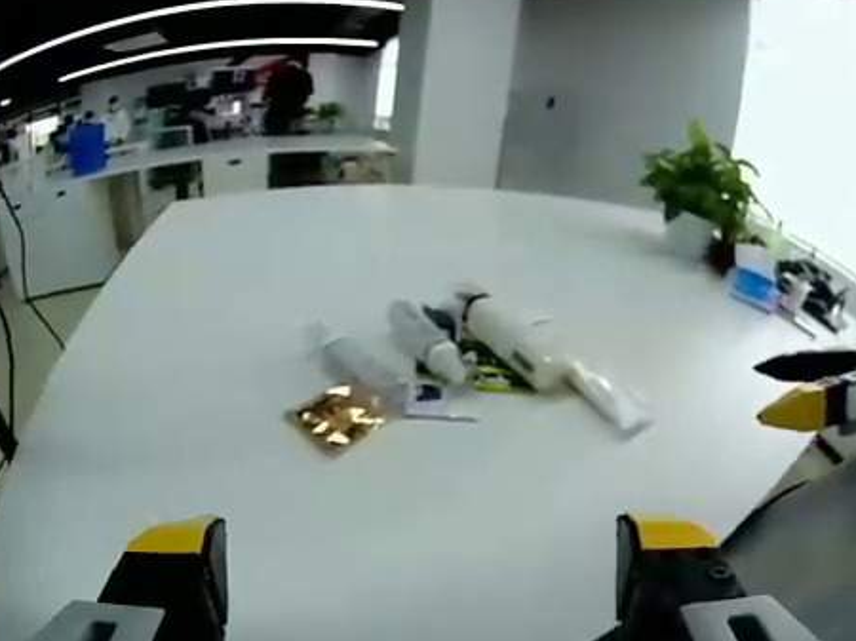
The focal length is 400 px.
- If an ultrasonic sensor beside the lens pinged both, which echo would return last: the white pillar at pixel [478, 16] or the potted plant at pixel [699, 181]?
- the white pillar
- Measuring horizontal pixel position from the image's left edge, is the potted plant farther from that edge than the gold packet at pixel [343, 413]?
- yes
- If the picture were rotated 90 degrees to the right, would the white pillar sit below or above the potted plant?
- above
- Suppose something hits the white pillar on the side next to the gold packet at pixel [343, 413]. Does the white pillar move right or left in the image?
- right
